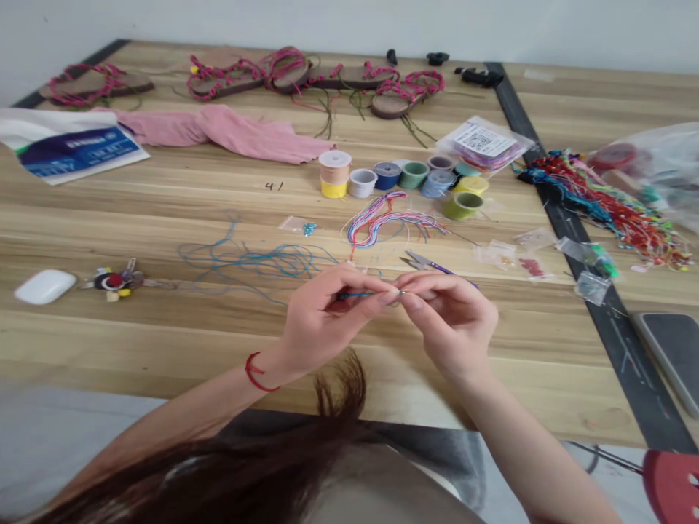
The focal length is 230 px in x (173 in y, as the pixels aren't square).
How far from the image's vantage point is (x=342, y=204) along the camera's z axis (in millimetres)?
406

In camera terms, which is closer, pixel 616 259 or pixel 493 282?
pixel 493 282

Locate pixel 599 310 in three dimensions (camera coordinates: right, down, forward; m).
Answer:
(0.351, 0.091, 0.347)

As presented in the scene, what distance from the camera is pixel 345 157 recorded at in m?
0.343

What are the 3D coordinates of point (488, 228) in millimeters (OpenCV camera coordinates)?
(233, -75, 403)

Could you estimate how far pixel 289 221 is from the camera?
1.231ft

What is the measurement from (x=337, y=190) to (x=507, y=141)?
0.260 metres

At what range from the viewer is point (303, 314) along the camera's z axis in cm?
16.7

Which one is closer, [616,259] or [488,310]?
[488,310]

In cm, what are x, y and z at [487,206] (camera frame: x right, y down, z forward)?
(24.4, -13.1, 42.8)

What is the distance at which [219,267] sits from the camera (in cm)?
32.9

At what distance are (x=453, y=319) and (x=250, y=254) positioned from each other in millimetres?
291

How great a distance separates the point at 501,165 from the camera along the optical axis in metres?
0.335

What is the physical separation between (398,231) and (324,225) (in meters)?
0.124

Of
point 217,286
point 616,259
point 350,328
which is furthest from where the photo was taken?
point 616,259

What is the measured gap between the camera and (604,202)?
1.435ft

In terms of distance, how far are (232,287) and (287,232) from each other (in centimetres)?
13.9

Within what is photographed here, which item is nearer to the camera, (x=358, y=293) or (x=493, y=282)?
(x=358, y=293)

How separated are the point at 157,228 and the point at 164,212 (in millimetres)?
46

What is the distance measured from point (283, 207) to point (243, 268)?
0.159m

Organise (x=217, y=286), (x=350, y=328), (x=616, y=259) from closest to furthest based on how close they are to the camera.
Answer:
(x=350, y=328) < (x=217, y=286) < (x=616, y=259)

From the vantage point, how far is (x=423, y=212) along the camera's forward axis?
40.7 centimetres

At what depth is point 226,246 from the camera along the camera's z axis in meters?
0.343
